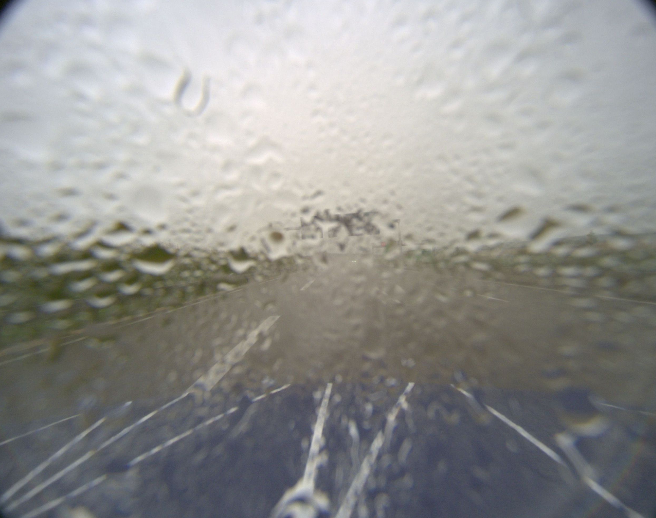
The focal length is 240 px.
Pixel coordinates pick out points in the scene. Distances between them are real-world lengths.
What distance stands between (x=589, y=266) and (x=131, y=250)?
25606 millimetres

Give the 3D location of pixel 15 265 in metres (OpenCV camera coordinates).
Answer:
(-12.13, 0.27, 9.47)

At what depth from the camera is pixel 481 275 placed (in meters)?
17.1

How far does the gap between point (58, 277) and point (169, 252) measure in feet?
33.0

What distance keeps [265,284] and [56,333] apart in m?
11.2

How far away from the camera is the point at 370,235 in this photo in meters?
43.0

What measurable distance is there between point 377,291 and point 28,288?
13779 mm

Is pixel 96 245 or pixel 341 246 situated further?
pixel 96 245

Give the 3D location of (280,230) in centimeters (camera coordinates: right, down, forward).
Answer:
(-841, -502, 4320)

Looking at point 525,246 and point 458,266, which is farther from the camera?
point 458,266

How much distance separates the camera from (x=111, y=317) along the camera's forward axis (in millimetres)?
7644

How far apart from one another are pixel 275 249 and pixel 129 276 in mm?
30326

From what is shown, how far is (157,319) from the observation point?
24.4 feet

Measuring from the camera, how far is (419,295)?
1073 cm

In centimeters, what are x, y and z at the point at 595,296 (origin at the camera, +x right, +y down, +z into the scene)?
(1072, 151, 951)

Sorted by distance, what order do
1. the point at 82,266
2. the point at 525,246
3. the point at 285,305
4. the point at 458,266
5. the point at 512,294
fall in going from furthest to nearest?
1. the point at 458,266
2. the point at 82,266
3. the point at 512,294
4. the point at 285,305
5. the point at 525,246

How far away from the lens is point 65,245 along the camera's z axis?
12.9 m

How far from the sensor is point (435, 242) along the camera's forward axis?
75856mm

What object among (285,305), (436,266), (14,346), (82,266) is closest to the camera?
(14,346)

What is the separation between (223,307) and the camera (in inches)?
357

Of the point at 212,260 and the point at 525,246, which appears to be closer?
the point at 525,246

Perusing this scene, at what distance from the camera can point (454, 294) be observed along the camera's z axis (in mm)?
10338

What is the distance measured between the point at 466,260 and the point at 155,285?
2305cm
